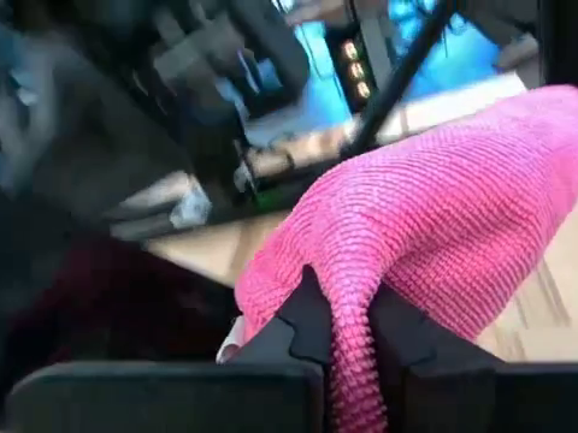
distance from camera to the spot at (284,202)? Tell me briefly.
Maybe 45.5 centimeters.
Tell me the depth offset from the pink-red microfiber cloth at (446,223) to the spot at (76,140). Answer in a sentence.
It's 4.4 centimeters deeper.
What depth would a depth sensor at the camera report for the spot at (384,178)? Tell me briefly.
10.0 centimeters from the camera.
